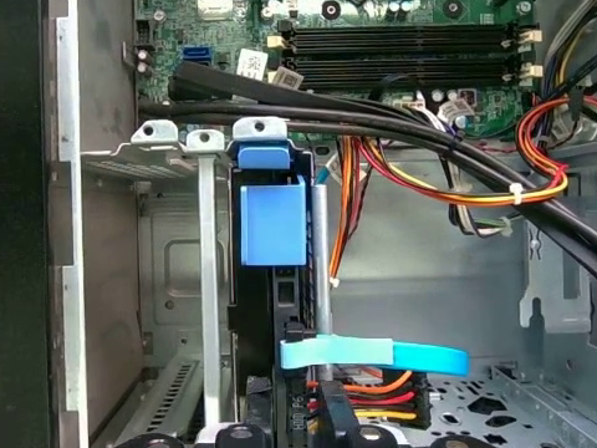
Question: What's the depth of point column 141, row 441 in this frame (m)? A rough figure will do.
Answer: Close to 0.10 m.

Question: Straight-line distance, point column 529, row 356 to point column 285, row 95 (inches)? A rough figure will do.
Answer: Somewhere around 9 in.

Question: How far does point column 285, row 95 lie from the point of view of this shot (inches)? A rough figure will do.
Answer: Somewhere near 9 in.

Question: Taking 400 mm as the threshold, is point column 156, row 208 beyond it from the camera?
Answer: no

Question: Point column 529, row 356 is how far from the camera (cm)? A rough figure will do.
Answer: That's 33 cm.

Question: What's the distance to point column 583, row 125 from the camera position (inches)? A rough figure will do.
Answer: 12 in or so.

